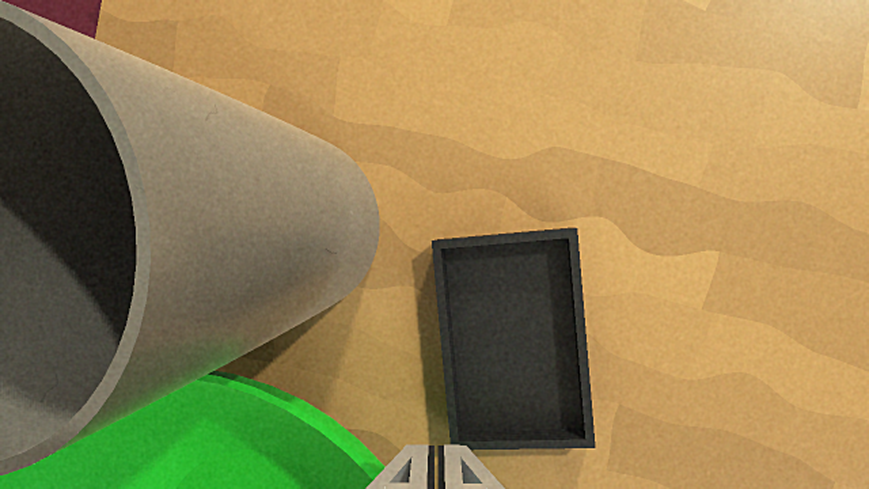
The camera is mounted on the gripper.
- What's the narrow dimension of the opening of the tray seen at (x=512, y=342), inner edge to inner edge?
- 4.0 cm
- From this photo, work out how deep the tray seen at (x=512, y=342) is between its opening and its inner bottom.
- 0.8 cm
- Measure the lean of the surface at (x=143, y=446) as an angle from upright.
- 54 degrees
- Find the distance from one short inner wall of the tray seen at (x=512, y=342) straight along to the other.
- 6.4 cm
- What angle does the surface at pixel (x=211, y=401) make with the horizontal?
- 41 degrees
